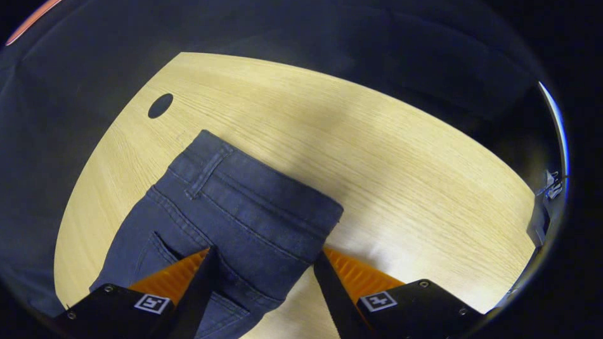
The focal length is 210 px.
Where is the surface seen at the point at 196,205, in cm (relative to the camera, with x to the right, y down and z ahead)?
(-9.6, 3.9, 16.6)

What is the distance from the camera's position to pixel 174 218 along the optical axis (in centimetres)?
16.3

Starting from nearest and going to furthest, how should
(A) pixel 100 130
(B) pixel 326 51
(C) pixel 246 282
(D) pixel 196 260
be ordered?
(D) pixel 196 260 < (C) pixel 246 282 < (A) pixel 100 130 < (B) pixel 326 51

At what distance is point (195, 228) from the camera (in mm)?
157

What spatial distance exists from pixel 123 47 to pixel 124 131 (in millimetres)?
192

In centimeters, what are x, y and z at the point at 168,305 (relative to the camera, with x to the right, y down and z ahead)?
(-5.1, 6.7, 5.4)

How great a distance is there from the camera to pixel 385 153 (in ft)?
0.59

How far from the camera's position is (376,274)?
101 mm

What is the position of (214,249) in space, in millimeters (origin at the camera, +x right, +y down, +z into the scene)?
(-67, 75, 141)

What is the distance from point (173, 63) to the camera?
31.6cm

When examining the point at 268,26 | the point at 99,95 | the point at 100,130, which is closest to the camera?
the point at 99,95

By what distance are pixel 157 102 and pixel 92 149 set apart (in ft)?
0.70

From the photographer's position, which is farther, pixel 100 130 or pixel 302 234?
pixel 100 130

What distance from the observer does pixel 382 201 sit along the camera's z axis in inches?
6.38

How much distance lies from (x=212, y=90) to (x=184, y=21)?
0.24 meters

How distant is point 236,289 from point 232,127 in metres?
0.19

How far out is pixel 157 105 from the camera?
26.5cm

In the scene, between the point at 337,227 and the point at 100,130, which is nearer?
the point at 337,227

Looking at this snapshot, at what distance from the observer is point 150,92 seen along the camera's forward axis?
0.948 ft

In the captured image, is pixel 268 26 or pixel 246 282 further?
pixel 268 26

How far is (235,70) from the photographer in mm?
263

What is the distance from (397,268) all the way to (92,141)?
54.7 cm

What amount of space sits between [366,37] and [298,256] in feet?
2.16
